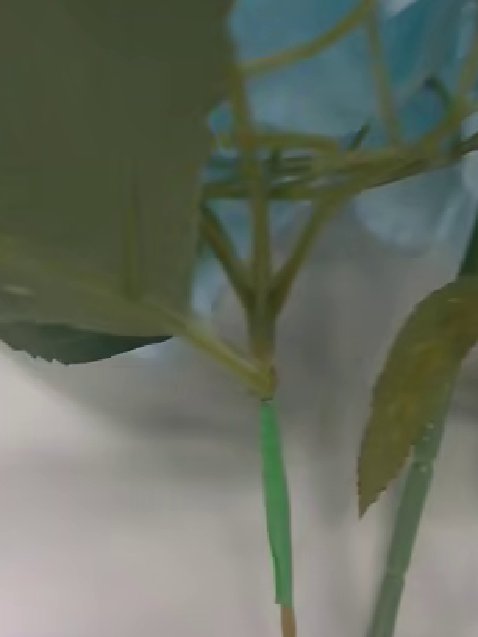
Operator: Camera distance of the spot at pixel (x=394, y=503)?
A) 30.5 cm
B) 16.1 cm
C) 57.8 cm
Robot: B) 16.1 cm
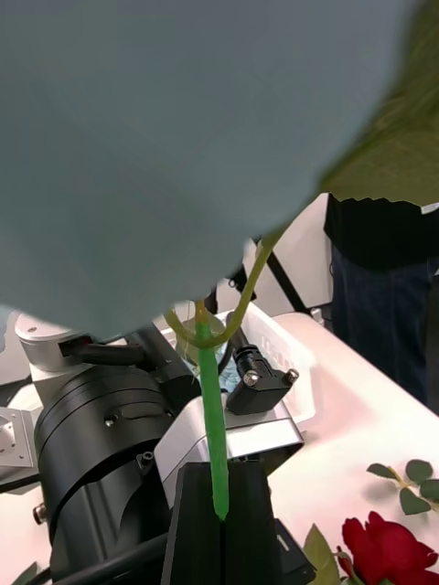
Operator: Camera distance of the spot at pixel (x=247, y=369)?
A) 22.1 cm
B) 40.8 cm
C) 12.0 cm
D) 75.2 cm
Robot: C) 12.0 cm
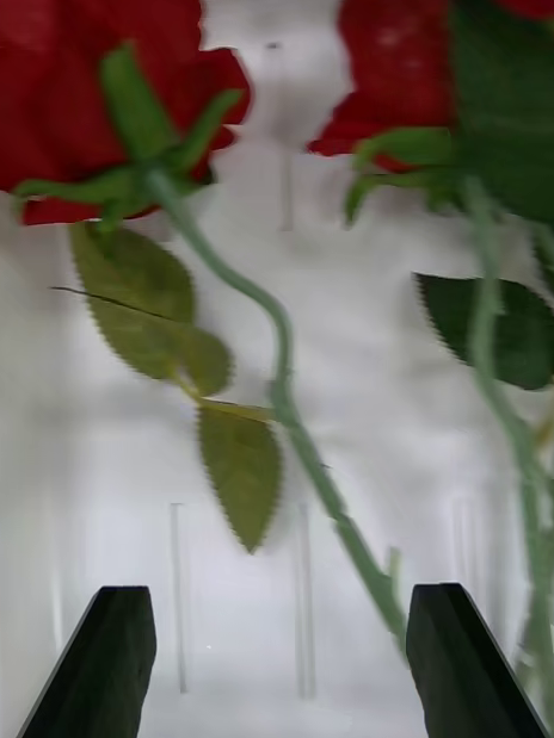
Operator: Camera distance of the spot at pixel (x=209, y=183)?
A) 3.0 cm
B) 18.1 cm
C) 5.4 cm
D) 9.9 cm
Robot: B) 18.1 cm
